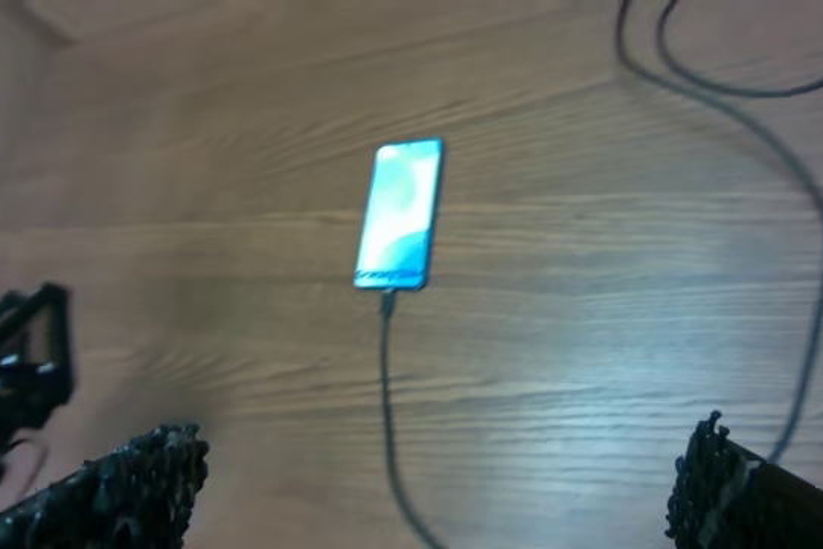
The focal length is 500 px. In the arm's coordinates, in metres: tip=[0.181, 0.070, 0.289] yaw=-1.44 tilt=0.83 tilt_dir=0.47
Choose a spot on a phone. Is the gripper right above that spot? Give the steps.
Phone: at (407, 174)
Spot straight below the gripper: (586, 450)
Gap right in the picture ≈ -0.153 m
Gap up in the picture ≈ 0.261 m
Picture right, in the arm's axes = (cos(yaw), sin(yaw)) = (cos(-1.44), sin(-1.44)) = (0.130, -0.991)
Picture up, in the arm's axes = (-sin(yaw), cos(yaw)) = (0.991, 0.130)
Move = gap right × picture right + gap up × picture up = -0.153 × (0.130, -0.991) + 0.261 × (0.991, 0.130) = (0.239, 0.186) m
Target = tip + move = (0.181, 0.070) + (0.239, 0.186) = (0.420, 0.256) m
Length of the move = √(0.239² + 0.186²) = 0.303 m
Lined up (within 0.02 m)? 0.303 ≥ 0.02, so no
